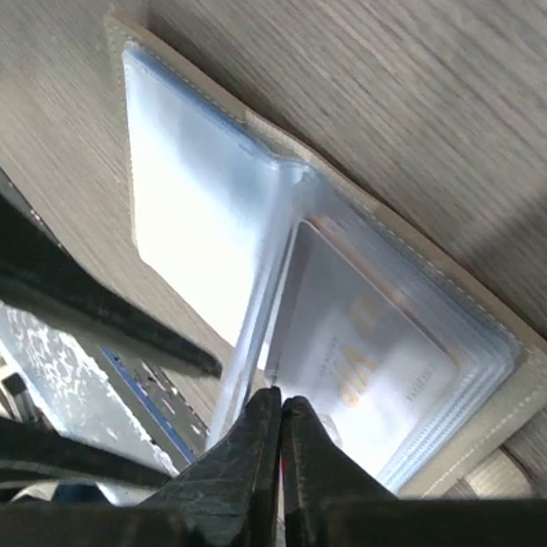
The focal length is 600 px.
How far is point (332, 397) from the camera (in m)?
0.18
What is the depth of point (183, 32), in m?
0.16
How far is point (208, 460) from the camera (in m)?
0.10
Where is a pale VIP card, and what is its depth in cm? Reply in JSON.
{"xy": [353, 358], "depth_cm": 16.6}
